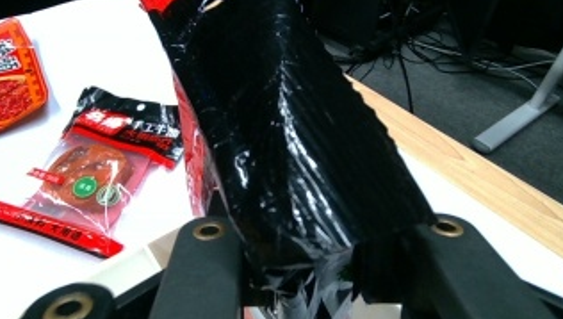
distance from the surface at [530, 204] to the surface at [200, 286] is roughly 36.6 cm
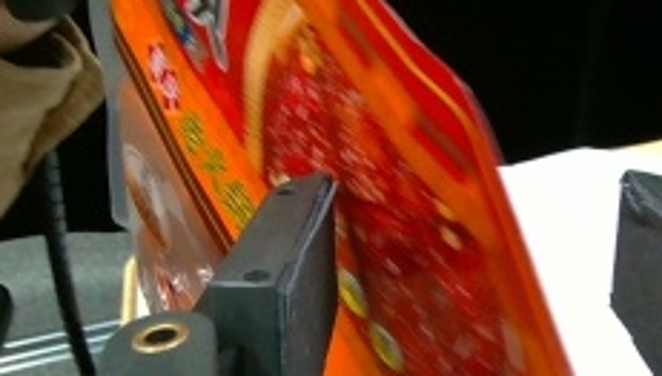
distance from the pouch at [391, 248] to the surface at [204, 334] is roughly 5.9 cm
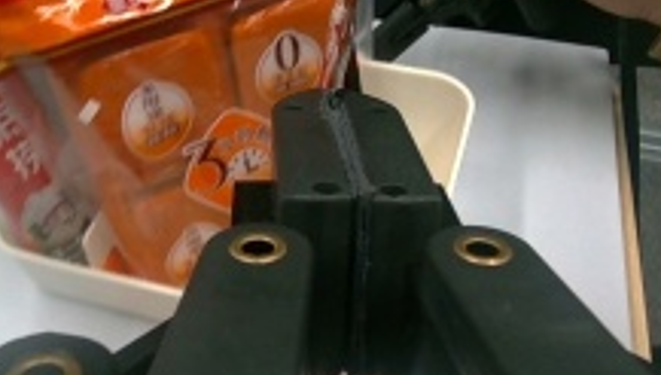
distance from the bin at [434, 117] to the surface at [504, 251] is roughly 28.9 cm
